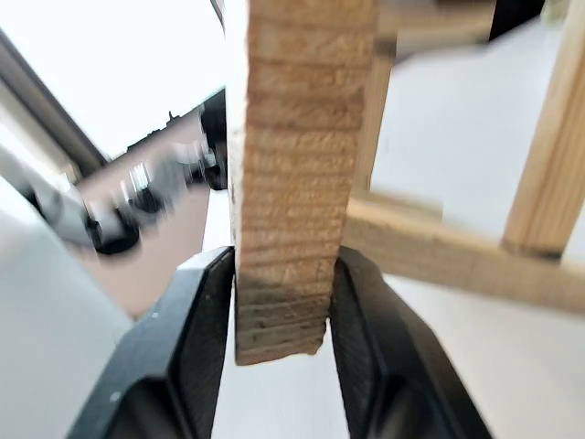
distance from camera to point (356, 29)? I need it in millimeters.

63

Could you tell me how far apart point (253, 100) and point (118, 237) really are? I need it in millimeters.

433

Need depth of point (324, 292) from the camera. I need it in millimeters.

86

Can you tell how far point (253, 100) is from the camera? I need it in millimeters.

65

